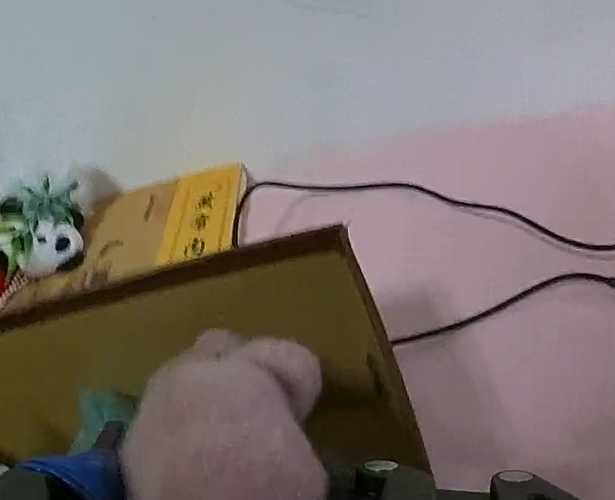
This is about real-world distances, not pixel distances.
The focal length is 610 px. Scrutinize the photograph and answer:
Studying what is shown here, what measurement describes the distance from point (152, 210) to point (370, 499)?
41.6 cm

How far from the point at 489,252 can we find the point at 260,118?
8.26 inches

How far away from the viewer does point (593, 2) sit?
0.415 m

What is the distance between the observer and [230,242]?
42.2 cm

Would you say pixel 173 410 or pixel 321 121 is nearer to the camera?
pixel 173 410

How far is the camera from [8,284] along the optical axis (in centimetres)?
43.5

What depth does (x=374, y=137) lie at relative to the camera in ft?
1.614

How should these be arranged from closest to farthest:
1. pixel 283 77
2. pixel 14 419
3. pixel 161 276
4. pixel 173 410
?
pixel 173 410, pixel 161 276, pixel 14 419, pixel 283 77

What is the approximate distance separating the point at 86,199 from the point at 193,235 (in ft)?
0.365

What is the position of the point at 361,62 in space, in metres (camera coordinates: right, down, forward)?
(0.043, -0.141, 0.452)

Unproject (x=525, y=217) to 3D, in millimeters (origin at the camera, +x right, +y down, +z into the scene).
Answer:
(143, -22, 386)

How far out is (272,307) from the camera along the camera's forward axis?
0.262 meters

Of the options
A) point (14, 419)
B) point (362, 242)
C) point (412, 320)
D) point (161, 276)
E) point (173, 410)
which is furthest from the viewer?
point (362, 242)

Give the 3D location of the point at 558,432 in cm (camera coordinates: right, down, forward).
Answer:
(12.2, 8.3, 26.8)

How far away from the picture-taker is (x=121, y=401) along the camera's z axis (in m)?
0.269

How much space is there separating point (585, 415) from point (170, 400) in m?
0.235

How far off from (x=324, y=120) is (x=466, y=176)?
0.120 m

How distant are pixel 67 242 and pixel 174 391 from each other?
376 mm

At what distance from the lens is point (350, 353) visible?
27.3 cm

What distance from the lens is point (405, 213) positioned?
0.427 metres

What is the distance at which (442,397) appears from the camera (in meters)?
0.301

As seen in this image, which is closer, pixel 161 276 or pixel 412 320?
pixel 161 276

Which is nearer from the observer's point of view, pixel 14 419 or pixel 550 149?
pixel 14 419
